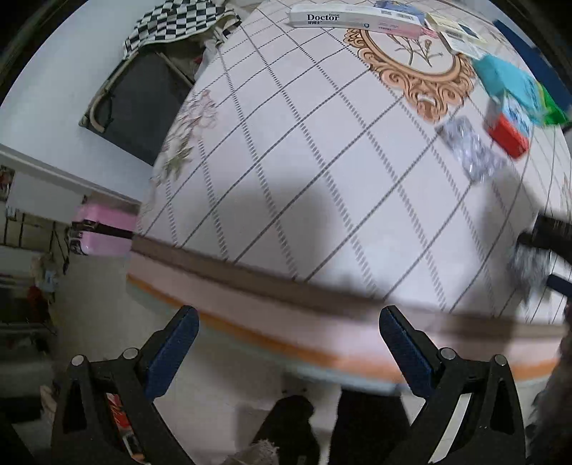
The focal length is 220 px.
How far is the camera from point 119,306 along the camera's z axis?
1080 mm

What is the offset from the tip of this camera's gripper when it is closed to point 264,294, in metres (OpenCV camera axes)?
(-0.020, 0.009, 0.050)

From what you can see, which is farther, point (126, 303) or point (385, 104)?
point (126, 303)

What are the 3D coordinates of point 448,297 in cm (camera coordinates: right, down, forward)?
(13.4, 4.5, 14.4)

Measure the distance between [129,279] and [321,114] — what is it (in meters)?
0.295

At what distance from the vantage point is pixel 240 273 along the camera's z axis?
0.188 metres

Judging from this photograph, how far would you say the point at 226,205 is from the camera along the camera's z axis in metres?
0.201

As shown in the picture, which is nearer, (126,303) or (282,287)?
(282,287)

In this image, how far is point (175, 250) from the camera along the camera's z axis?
0.209m

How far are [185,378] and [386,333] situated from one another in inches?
48.27

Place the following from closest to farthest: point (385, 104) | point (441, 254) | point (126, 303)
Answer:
point (441, 254) < point (385, 104) < point (126, 303)

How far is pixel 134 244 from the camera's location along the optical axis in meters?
0.226

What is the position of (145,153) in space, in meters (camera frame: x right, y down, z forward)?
(-0.626, -0.392, 0.757)

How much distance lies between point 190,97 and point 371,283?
1.079 feet

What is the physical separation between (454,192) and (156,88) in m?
1.019

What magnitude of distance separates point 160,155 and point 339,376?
320 millimetres

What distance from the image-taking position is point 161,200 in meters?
0.223

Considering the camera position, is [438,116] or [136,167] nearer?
[438,116]

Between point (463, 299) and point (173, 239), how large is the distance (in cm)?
28.7

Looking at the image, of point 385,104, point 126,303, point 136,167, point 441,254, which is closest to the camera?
point 441,254

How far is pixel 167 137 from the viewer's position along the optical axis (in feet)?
0.784

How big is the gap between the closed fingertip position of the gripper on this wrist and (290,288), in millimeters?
46

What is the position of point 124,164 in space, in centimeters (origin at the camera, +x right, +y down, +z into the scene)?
(-74.9, -35.9, 75.4)

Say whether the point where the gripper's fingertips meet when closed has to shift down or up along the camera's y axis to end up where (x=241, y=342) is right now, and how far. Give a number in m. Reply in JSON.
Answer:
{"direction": "down", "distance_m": 0.055}

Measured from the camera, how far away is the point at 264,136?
0.666ft

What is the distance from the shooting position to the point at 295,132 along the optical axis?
0.195 meters

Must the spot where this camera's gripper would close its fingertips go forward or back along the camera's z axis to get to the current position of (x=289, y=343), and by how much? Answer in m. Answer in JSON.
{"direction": "forward", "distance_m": 0.039}
